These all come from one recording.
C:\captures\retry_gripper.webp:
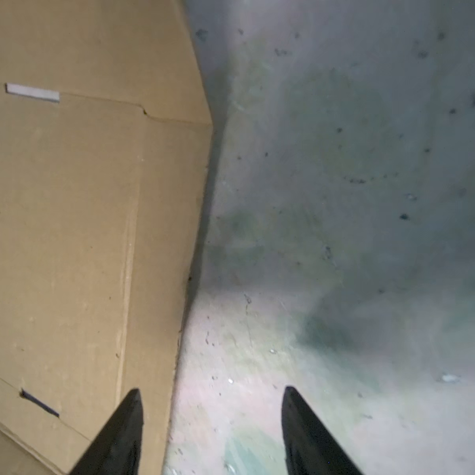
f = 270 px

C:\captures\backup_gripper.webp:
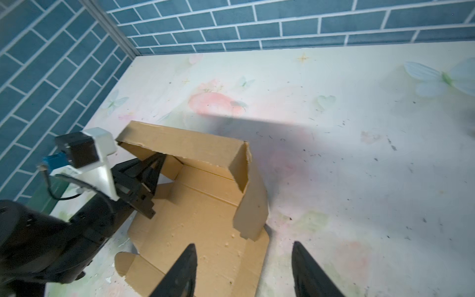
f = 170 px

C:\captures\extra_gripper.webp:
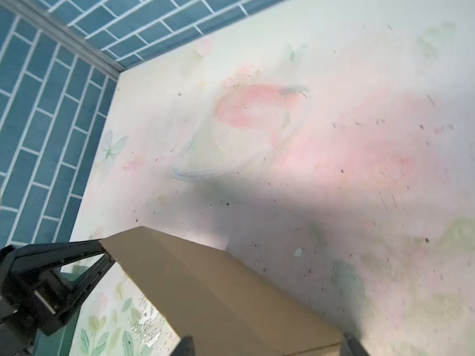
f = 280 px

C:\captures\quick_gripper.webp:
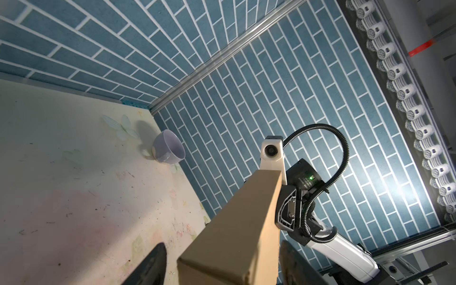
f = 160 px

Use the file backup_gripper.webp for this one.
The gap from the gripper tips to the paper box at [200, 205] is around 24 cm.
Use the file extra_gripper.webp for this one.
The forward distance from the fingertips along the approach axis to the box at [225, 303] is 8 cm.
